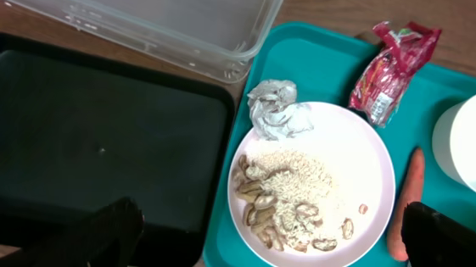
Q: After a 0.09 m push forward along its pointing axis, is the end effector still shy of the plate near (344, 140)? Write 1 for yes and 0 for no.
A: 1
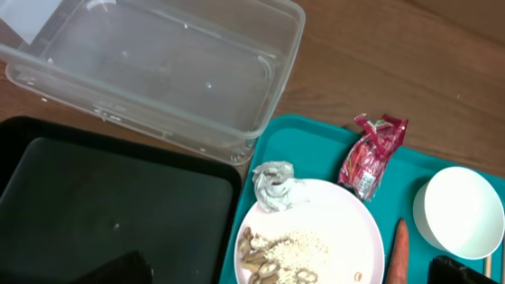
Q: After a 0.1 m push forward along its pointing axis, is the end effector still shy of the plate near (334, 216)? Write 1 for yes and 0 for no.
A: 1
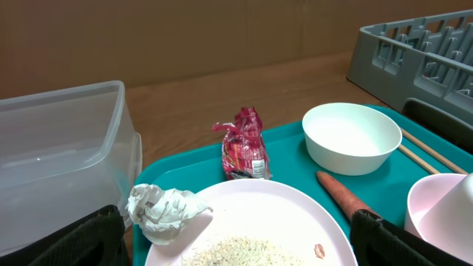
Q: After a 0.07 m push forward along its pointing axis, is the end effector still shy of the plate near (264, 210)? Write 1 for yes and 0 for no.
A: 1
